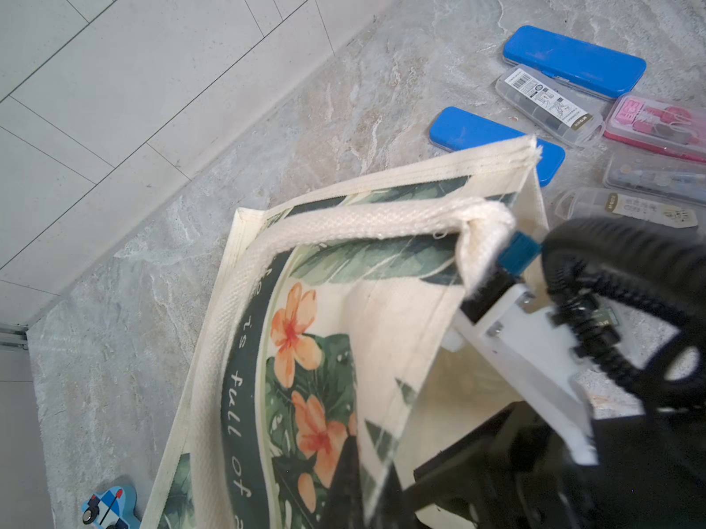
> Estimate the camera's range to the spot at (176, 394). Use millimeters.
About 385 millimeters from the camera.
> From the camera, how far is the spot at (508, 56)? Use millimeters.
About 397 millimeters.
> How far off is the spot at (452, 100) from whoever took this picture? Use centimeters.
It's roughly 41.0 centimeters from the lens.
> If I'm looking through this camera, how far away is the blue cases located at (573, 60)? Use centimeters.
Roughly 36.2 centimeters from the viewpoint.
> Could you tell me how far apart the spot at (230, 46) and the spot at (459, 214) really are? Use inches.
approx 19.7 inches
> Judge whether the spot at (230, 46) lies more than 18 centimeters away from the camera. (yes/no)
yes
